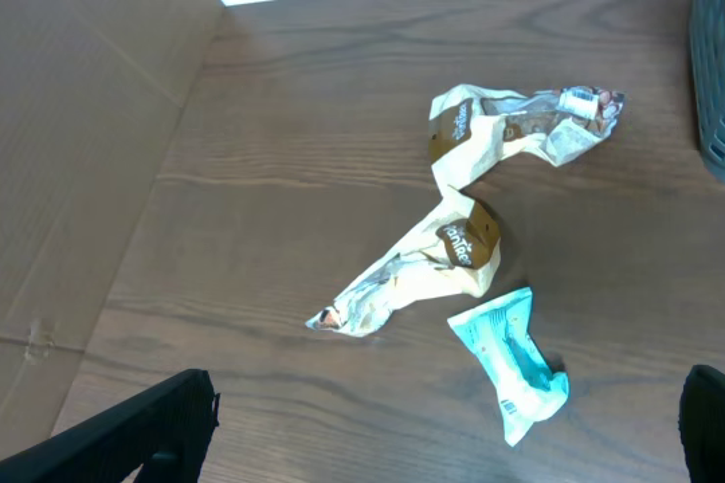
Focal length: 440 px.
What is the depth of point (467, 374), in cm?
43.1
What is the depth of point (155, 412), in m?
0.079
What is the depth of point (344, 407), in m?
0.452
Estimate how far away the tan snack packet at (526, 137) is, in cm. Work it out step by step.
Actual span ~ 19.1 cm
Edge pixels: (430, 136), (603, 138)
Span in the image = sqrt((603 - 430)**2 + (138 - 136)**2) = 173 px
Distance = focal length * actual span / span in the image = 440 * 19.1 / 173 = 48.6 cm
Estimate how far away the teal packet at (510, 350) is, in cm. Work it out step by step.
Actual span ~ 11.4 cm
Edge pixels: (487, 302), (544, 419)
Span in the image = sqrt((544 - 487)**2 + (419 - 302)**2) = 130 px
Distance = focal length * actual span / span in the image = 440 * 11.4 / 130 = 38.6 cm
